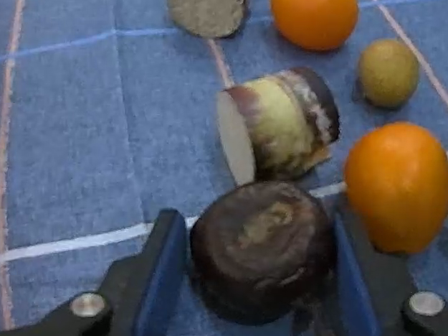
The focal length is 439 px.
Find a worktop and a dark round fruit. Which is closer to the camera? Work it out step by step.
Worktop: pixel (55, 80), depth ≈ 16.1 cm
Dark round fruit: pixel (262, 249), depth ≈ 10.4 cm
Depths: 10.4 < 16.1
Answer: dark round fruit
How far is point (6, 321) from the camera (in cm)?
10.1
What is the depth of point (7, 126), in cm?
14.5
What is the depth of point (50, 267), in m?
0.11
